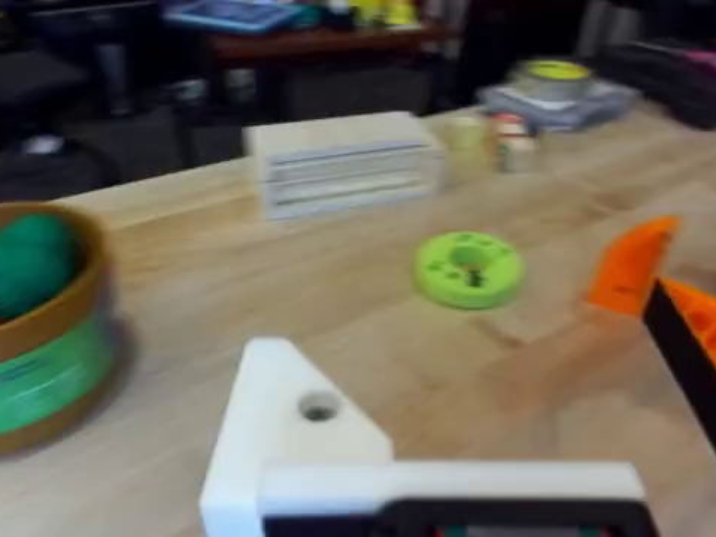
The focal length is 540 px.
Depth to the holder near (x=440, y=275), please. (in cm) 43.9 cm.
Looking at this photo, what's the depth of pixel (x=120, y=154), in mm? 2652 mm.
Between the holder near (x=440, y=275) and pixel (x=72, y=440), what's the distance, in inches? 10.9 in.
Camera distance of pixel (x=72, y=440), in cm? 33.9 cm.
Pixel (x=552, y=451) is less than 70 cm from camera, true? Yep.
